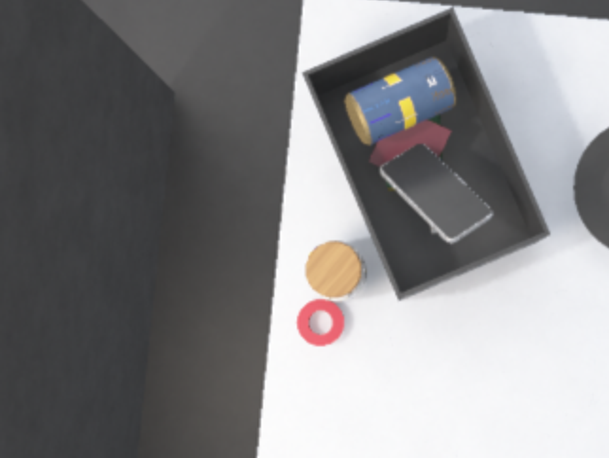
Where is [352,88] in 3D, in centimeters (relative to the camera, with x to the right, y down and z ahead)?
(6.5, -18.7, 132.3)

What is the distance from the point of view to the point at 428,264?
4.236ft

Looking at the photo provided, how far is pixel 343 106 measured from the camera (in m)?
1.322

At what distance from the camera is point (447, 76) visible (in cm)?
118.0

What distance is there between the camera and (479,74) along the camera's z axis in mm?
1190

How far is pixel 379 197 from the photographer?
51.42 inches

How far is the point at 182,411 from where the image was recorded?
6.796 ft

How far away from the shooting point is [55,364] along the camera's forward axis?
5.072 ft

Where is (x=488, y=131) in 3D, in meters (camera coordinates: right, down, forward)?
(0.240, -0.127, 1.273)

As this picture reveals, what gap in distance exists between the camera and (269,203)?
6.868ft

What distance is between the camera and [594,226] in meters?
1.260

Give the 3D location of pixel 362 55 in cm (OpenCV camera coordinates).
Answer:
(7.2, -21.3, 122.7)
